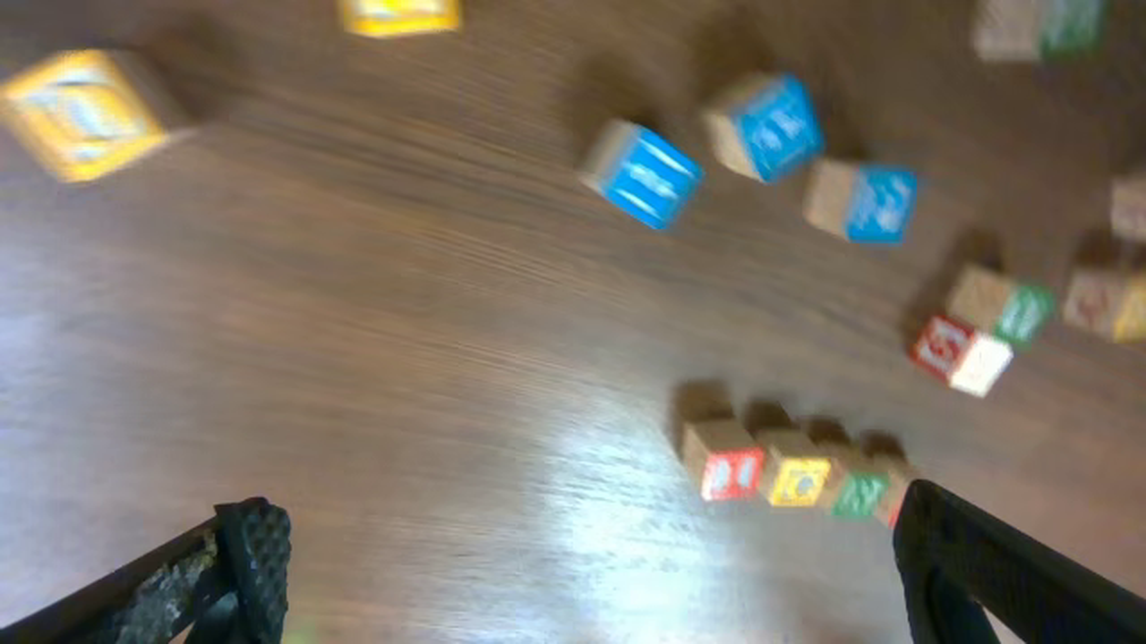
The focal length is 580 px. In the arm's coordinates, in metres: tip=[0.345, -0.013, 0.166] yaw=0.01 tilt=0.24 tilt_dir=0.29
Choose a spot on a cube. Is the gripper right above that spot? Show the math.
Cube: pixel (94, 115)
Spot straight below the gripper: (479, 248)
Gap right in the image ≈ -0.119 m
Gap up in the image ≈ 0.058 m
Image right, in the arm's axes = (cos(yaw), sin(yaw)) = (cos(0.01), sin(0.01)) = (1.000, 0.010)
Image up, in the arm's axes = (-sin(yaw), cos(yaw)) = (-0.010, 1.000)
Move = gap right × image right + gap up × image up = -0.119 × (1.000, 0.010) + 0.058 × (-0.010, 1.000) = (-0.120, 0.057) m
New position = tip + move = (0.345, -0.013) + (-0.120, 0.057) = (0.225, 0.044) m
Distance to move = √((-0.120)² + 0.057²) = 0.133 m
Lined up (within 0.02 m)? 0.133 ≥ 0.02, so no
